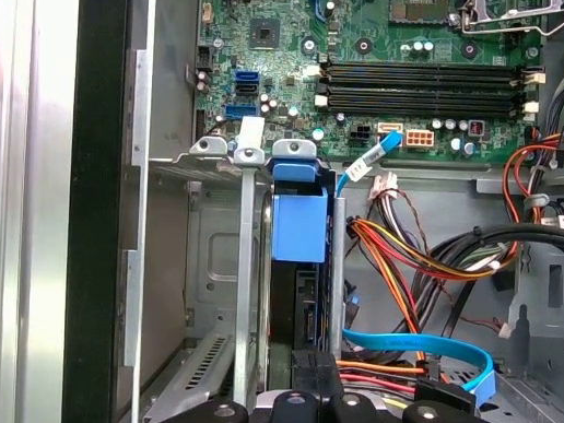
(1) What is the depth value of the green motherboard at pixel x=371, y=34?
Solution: 309 millimetres.
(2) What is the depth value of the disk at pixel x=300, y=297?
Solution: 177 millimetres.
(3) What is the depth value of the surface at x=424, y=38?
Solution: 307 millimetres.
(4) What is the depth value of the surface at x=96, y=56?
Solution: 159 millimetres.
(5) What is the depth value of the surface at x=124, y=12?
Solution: 158 millimetres.
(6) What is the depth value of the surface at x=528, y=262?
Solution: 264 millimetres.
